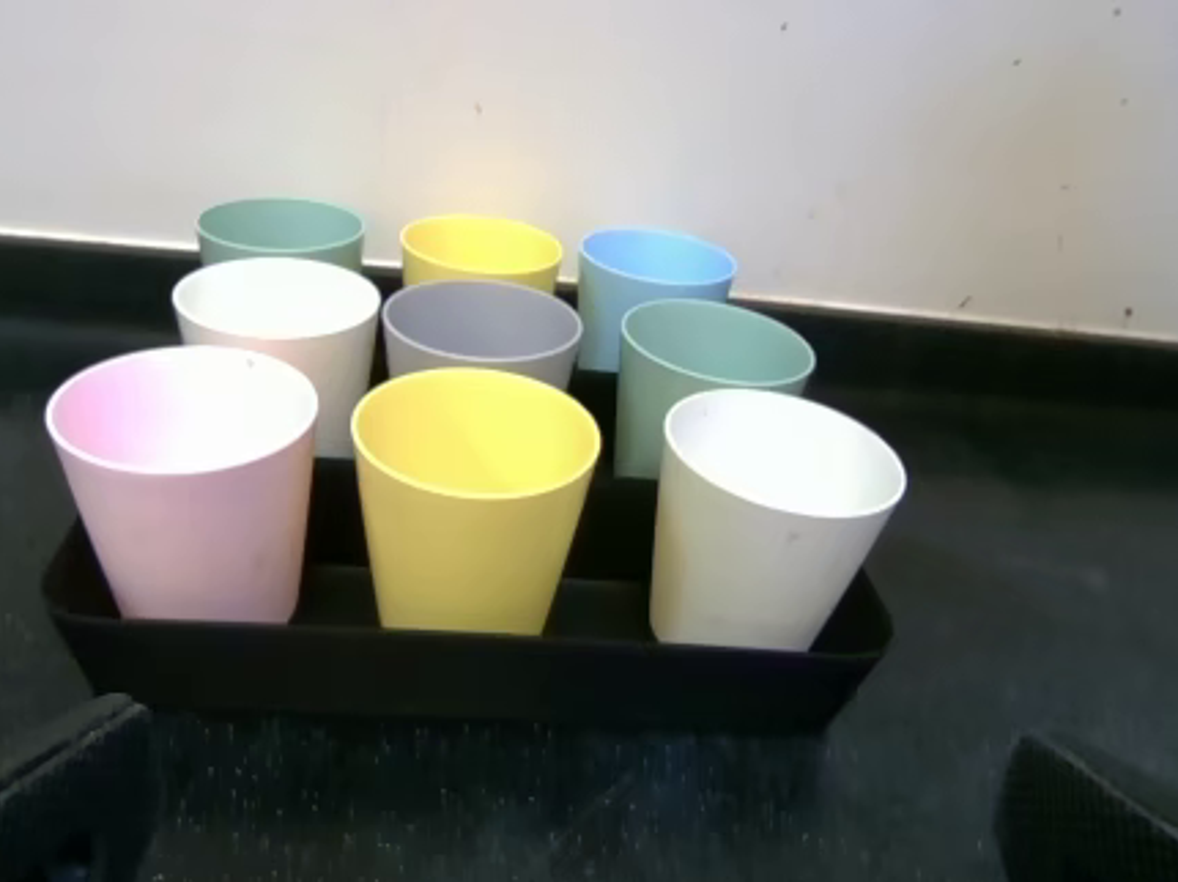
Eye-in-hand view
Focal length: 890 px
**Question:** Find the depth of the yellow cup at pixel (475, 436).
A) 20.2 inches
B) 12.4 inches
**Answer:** B

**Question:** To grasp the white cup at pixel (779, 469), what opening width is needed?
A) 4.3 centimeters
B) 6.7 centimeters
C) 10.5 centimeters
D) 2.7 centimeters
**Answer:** B

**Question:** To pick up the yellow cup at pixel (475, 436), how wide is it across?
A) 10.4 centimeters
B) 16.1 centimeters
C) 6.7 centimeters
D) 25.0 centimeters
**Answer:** C

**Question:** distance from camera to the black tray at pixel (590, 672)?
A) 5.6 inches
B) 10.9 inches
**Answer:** B

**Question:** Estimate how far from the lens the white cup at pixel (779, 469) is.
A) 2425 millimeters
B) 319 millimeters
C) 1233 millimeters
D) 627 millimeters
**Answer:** B

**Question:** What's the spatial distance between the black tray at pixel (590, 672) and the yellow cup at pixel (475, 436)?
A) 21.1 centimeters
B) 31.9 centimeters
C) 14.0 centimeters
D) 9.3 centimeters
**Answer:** D

